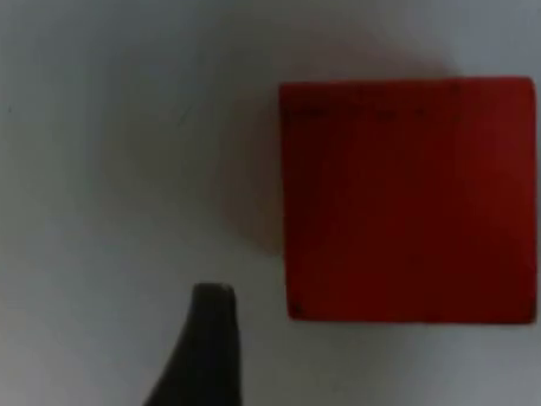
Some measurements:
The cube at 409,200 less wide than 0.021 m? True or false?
False.
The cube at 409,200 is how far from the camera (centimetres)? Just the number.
14.6
